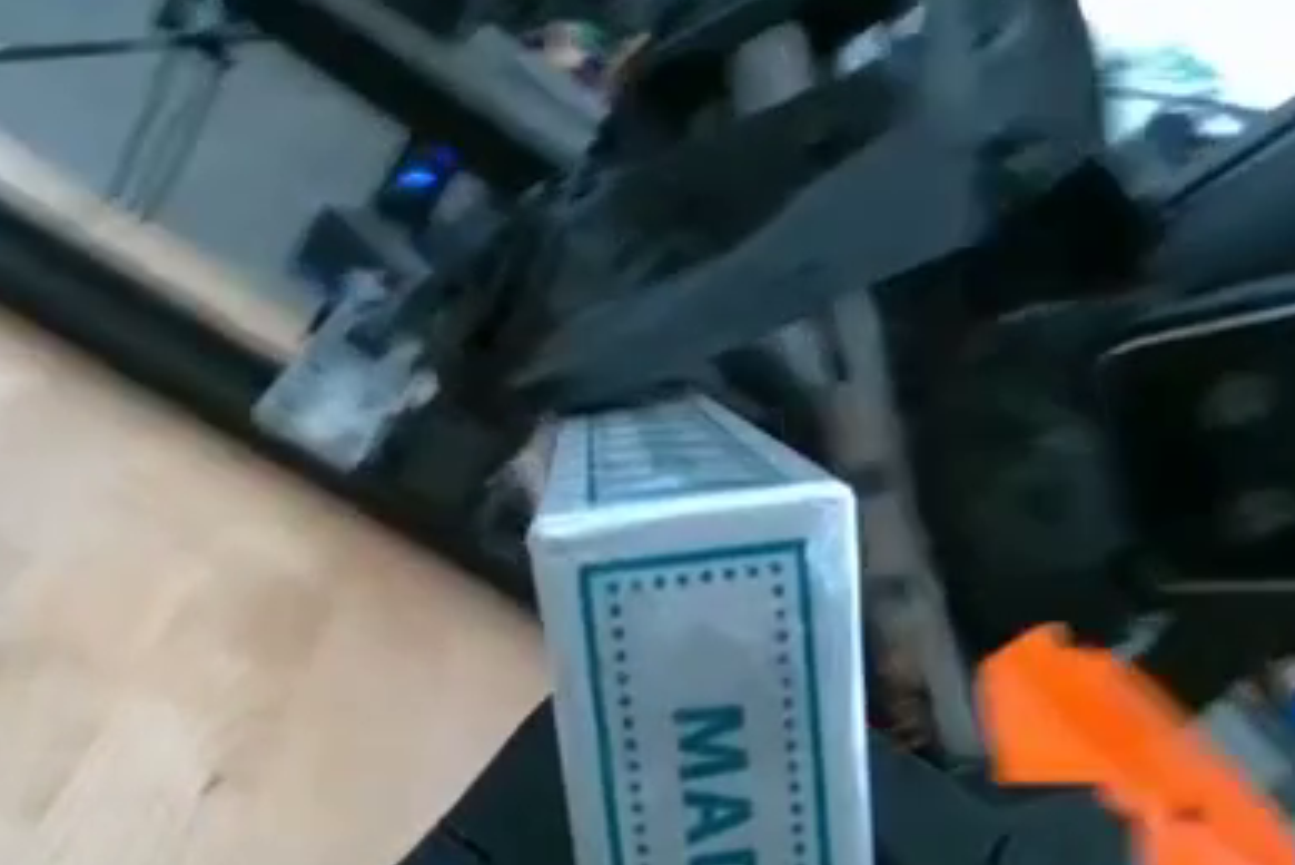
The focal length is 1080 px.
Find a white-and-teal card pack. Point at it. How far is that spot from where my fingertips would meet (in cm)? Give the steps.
Where the fingertips would meet: at (679, 727), depth ~ 11.0 cm
White-and-teal card pack: at (692, 542), depth ~ 6.1 cm
Ahead = object depth - fingertip depth = 6.1 - 11.0 = -4.9 cm
Right of the fingertips ~ -0.4 cm
Down from the fingertips ~ -1.9 cm
Distance = sqrt(ahead**2 + right**2 + down**2) = sqrt((-4.9)**2 + (-0.4)**2 + (-1.9)**2) = 5.3 cm
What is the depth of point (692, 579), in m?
0.061
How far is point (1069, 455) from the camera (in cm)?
17.9
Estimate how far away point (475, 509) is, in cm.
50.5
